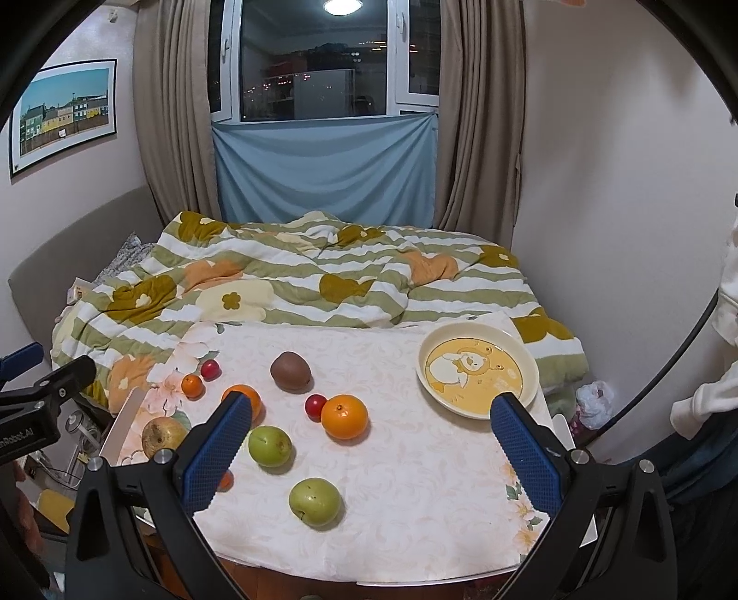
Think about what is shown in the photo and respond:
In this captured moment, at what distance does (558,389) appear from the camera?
0.59 meters

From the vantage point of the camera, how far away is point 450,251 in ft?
3.79

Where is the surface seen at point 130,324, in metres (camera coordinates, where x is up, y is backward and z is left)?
(-0.032, -0.767, 0.881)

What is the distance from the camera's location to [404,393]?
40.5cm

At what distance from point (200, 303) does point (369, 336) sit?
0.67 m

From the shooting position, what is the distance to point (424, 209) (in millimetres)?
1606

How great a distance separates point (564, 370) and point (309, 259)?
927 mm

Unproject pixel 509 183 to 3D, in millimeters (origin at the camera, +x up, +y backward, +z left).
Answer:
(684, -1231, -728)

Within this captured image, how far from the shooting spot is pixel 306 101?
1.23 meters

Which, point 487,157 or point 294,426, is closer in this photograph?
point 294,426

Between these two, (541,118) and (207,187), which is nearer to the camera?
(541,118)

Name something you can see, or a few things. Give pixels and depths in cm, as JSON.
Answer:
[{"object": "striped flowered quilt", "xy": [300, 277], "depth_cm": 95.9}, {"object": "kiwi", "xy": [290, 372], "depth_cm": 39.1}, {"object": "orange", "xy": [345, 415], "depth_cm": 32.5}, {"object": "empty yellow plate", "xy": [477, 370], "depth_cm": 42.9}, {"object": "red grape", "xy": [315, 405], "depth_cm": 35.9}]

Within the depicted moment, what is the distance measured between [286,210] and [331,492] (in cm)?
165.1

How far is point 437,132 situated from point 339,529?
1566mm

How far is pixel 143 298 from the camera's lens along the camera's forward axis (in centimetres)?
85.2

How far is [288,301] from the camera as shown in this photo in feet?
2.93

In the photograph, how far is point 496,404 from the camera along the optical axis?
0.10 m

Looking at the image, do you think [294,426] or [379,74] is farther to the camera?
[379,74]
